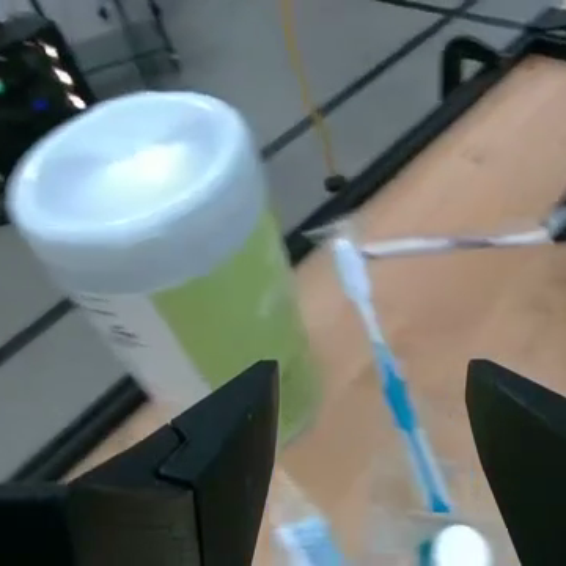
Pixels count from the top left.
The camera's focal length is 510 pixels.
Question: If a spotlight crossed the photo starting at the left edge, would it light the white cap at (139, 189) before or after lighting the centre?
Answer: before

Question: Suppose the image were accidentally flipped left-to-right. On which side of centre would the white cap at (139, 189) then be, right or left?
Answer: right

